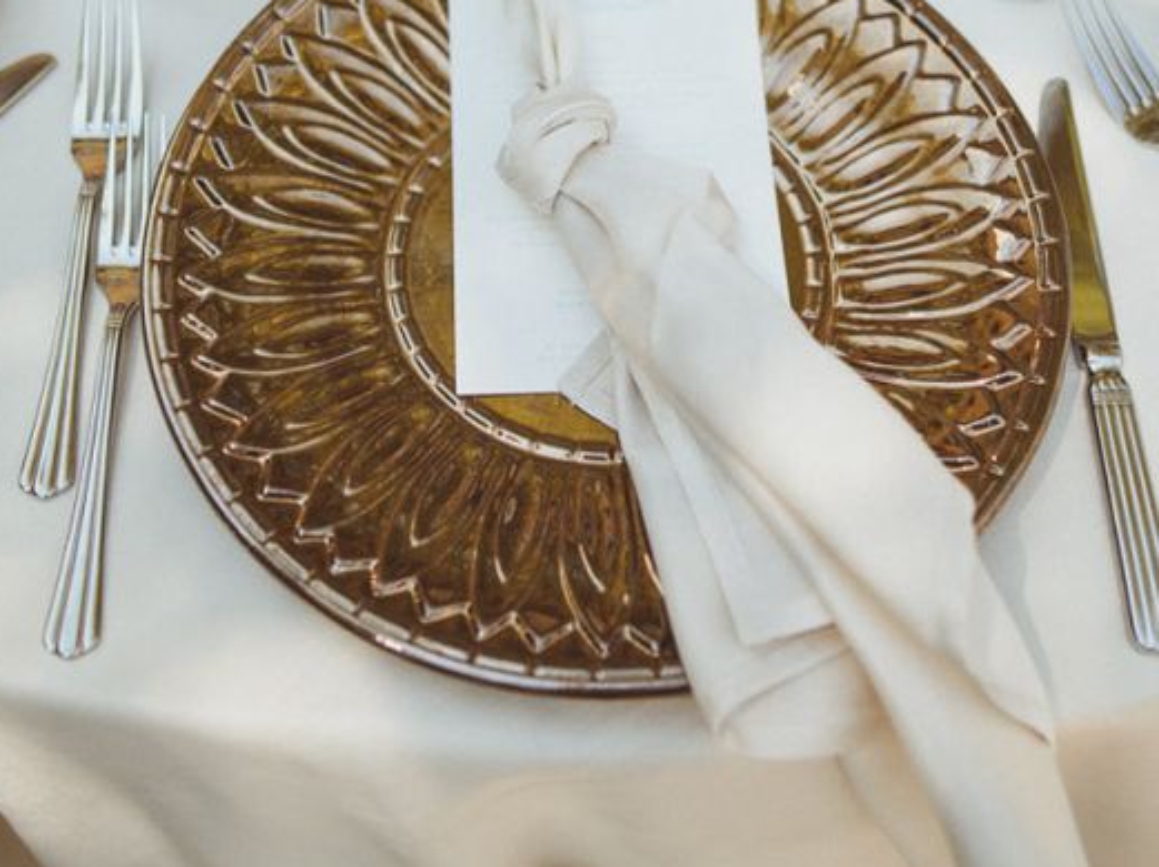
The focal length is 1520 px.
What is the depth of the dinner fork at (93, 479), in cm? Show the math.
Opposite edges: (145, 113), (72, 659)
True span ≈ 23.2 cm
Span in pixels = √((145 - 72)² + (659 - 113)²) = 551 px
Depth = focal length · true span / span in pixels = 1520 · 23.2 / 551 = 64.0 cm
